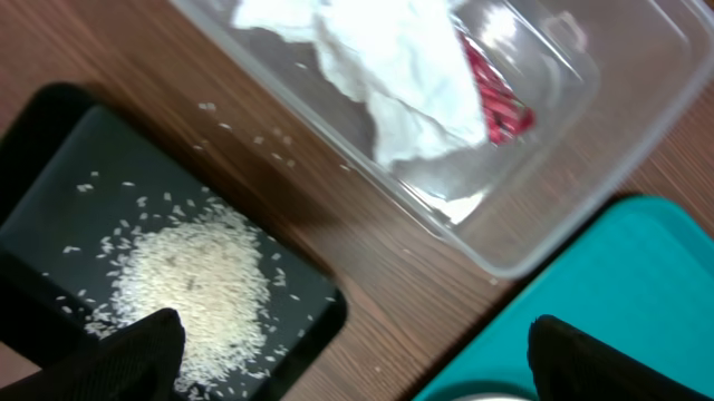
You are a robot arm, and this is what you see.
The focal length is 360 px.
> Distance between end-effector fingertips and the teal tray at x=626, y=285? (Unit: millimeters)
333 millimeters.
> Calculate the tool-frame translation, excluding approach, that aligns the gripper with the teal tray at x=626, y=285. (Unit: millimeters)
Right 240 millimeters / down 137 millimeters.
